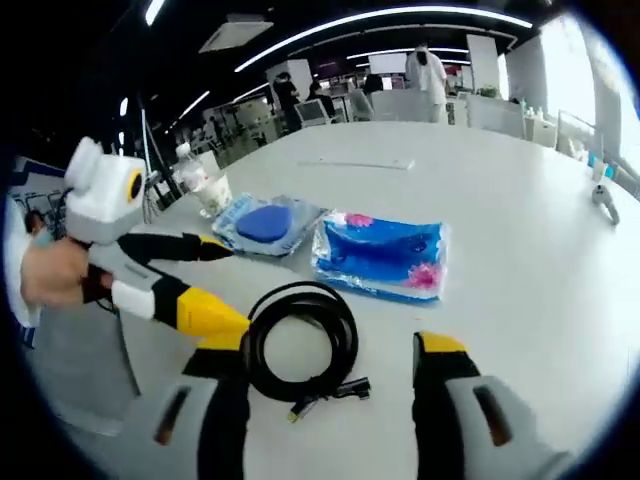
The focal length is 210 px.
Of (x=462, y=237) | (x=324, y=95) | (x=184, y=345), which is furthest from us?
(x=324, y=95)

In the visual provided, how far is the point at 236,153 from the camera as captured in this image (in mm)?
4616

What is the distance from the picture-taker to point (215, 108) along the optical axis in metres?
3.984

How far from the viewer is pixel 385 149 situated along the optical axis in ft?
1.680

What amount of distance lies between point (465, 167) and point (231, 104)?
19.061 ft

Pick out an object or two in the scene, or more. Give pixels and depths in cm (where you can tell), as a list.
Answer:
- coiled black cable (300, 340)
- blue tissue pack (385, 255): 20.8 cm

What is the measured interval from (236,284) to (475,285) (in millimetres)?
270

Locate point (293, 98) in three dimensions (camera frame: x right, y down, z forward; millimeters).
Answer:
(-582, -2361, 2818)

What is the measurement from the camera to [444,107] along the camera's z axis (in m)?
1.812

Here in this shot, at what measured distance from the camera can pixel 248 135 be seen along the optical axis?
4.393 meters

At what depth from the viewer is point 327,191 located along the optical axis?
0.378 metres

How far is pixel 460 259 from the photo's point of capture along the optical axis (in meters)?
0.197

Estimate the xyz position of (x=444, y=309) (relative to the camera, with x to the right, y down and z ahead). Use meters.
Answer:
(0.104, 0.060, 0.161)

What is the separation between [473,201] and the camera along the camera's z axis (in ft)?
0.883

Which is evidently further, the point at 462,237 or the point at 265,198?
the point at 265,198

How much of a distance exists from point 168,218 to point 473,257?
75.0cm

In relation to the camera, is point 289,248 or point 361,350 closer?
point 361,350

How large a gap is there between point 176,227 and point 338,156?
470mm
